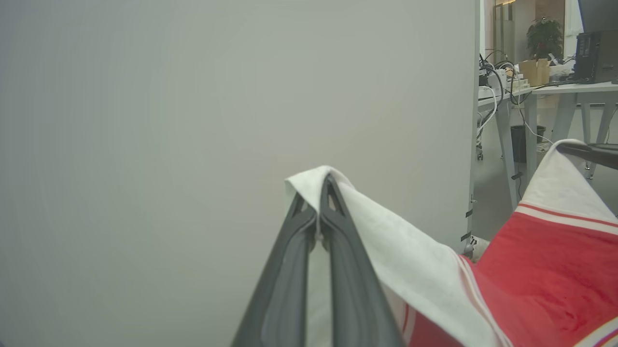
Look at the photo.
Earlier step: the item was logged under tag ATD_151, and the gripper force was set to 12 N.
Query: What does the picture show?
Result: A gripper holds up part of a red and white cloth in front of a plain pale panel, with cluttered desks in the background.
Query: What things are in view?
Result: Gripper, red and white cloth, pale panel, desks, cables, plant
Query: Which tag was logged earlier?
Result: The tag logged earlier was ATD_151.
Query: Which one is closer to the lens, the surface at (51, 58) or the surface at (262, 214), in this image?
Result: the surface at (51, 58)
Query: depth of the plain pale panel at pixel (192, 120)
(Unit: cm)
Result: 39.9 centimetres
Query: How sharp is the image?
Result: Slightly hazy and soft
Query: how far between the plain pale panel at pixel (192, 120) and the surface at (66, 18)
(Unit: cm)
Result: 21.3 centimetres
